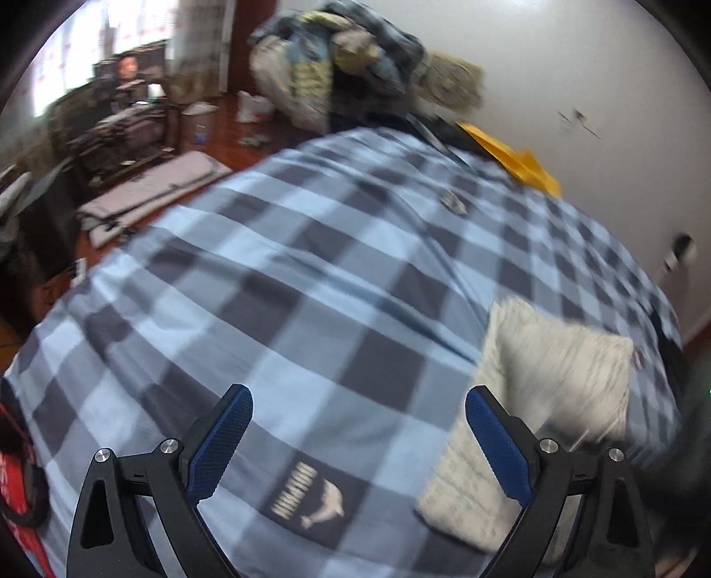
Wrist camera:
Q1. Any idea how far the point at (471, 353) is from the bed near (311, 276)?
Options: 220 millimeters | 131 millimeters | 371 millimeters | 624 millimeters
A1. 220 millimeters

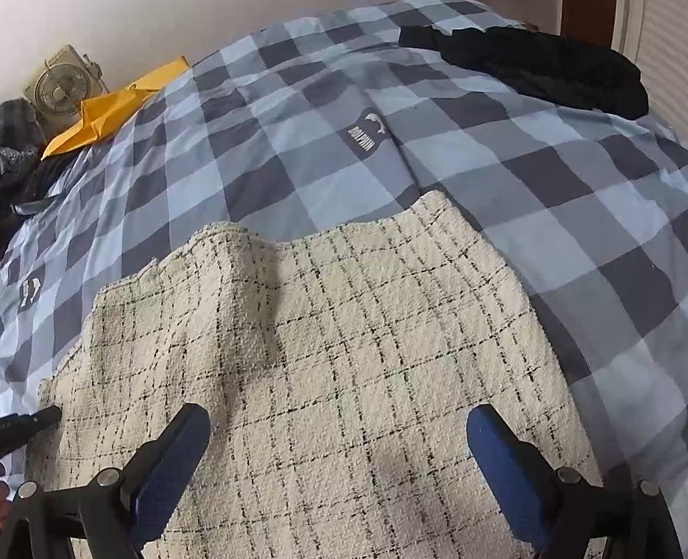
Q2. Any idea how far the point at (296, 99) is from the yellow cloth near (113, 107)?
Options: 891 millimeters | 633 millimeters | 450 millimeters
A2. 450 millimeters

